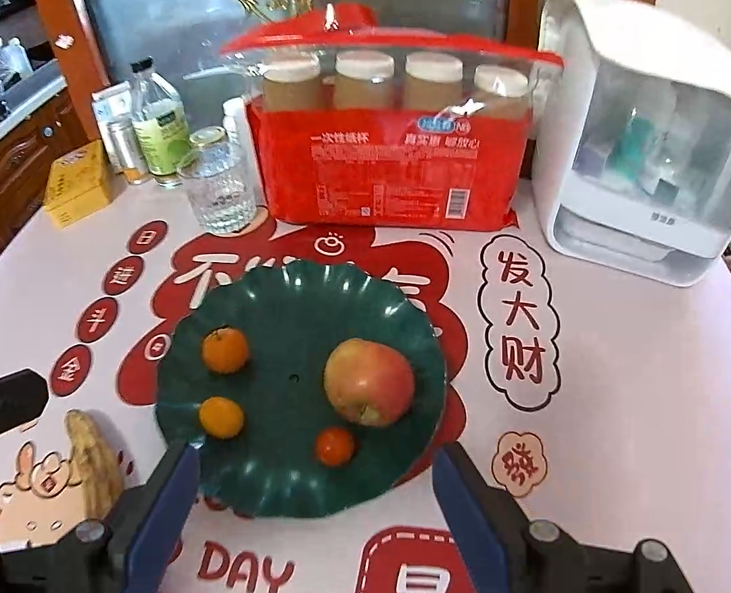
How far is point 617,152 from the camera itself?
34.7 cm

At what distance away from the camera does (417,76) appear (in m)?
0.35

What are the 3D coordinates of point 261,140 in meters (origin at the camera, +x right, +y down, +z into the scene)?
(-0.103, -0.164, 0.398)

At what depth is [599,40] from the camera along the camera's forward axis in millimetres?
257

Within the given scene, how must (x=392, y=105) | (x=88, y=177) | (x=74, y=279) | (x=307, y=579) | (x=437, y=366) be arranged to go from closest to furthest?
1. (x=307, y=579)
2. (x=437, y=366)
3. (x=392, y=105)
4. (x=74, y=279)
5. (x=88, y=177)

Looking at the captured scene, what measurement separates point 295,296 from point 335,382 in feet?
0.42

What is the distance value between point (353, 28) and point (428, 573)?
0.47m

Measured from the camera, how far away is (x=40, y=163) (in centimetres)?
115.2

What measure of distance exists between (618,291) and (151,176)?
672 mm

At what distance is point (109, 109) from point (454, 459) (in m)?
0.70

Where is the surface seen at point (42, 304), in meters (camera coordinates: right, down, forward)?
(-0.404, 0.000, 0.406)

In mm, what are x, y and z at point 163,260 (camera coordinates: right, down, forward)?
(-237, -47, 449)

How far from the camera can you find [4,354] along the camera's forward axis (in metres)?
0.35

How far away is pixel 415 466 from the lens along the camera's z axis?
300 mm

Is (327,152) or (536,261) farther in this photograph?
(536,261)

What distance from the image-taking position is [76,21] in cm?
42.0

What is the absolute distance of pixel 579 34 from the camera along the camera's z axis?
0.29 meters

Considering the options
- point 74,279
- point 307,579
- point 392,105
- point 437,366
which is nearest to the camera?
point 307,579

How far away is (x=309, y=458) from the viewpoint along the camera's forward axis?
0.969 feet

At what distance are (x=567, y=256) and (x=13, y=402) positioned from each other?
0.52m

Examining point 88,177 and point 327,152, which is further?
point 88,177

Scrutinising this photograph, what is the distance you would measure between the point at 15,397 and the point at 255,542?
0.22 m

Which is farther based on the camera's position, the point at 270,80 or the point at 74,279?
the point at 74,279
